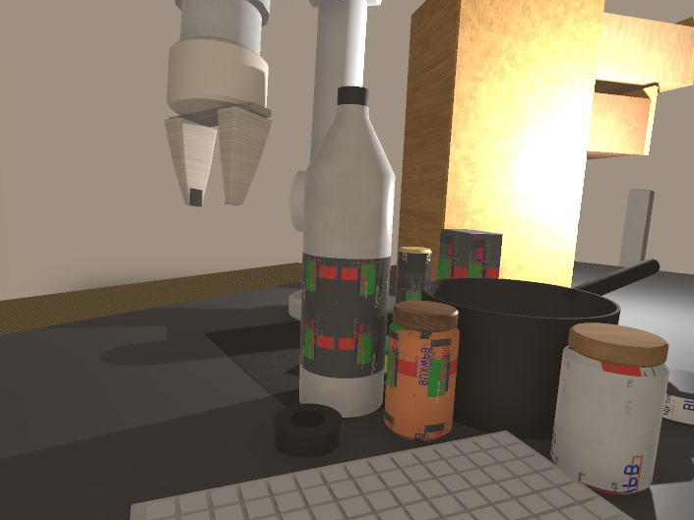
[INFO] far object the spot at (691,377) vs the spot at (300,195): The spot at (300,195).
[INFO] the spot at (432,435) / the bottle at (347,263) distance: 17.0 cm.
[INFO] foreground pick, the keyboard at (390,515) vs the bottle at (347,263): The keyboard.
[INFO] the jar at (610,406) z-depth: 33.3 cm.
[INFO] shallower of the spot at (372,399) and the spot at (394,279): The spot at (372,399).
